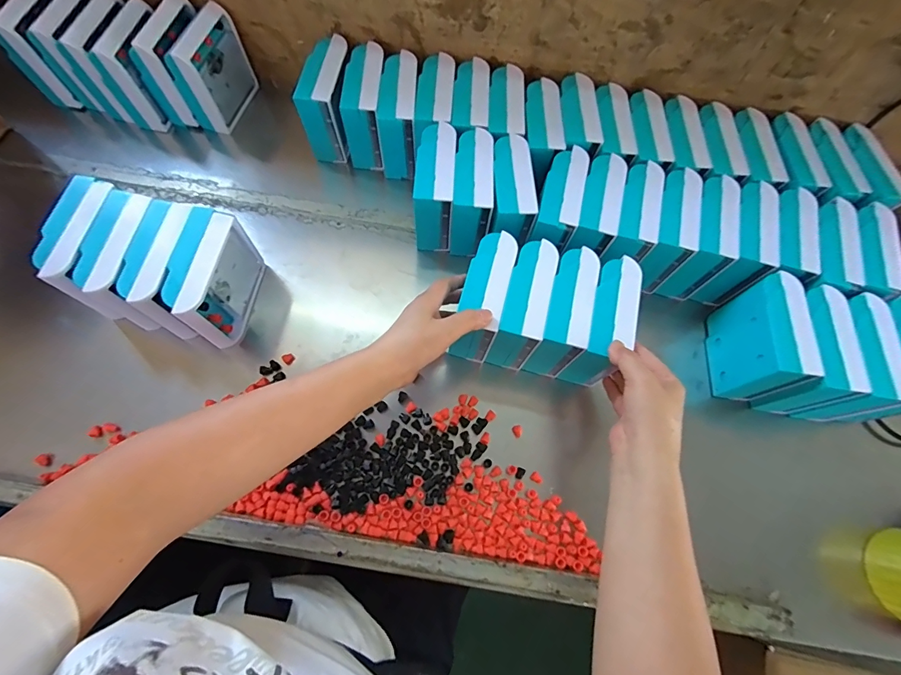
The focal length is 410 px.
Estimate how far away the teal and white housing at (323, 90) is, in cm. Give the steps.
Edge pixels: (326, 37), (325, 162)
Actual span ≈ 17.1 cm
Span in pixels = √((326 − 325)² + (162 − 37)²) = 125 px
Depth = focal length × actual span ÷ span in pixels = 410 × 17.1 ÷ 125 = 56.1 cm
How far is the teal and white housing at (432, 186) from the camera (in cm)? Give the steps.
Edge pixels: (438, 122), (428, 250)
Actual span ≈ 16.1 cm
Span in pixels = √((438 − 428)² + (250 − 122)²) = 128 px
Depth = focal length × actual span ÷ span in pixels = 410 × 16.1 ÷ 128 = 51.6 cm
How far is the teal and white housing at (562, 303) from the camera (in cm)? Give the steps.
Edge pixels: (592, 250), (546, 376)
Actual span ≈ 15.0 cm
Span in pixels = √((592 − 546)² + (376 − 250)²) = 134 px
Depth = focal length × actual span ÷ span in pixels = 410 × 15.0 ÷ 134 = 45.9 cm
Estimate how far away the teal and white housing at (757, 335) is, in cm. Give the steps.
Edge pixels: (766, 276), (793, 387)
Actual span ≈ 12.9 cm
Span in pixels = √((793 − 766)² + (387 − 276)²) = 114 px
Depth = focal length × actual span ÷ span in pixels = 410 × 12.9 ÷ 114 = 46.4 cm
